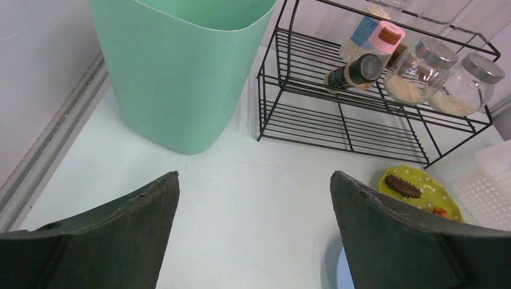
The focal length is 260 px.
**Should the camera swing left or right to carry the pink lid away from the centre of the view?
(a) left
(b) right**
(a)

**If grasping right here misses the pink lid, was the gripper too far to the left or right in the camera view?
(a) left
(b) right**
(a)

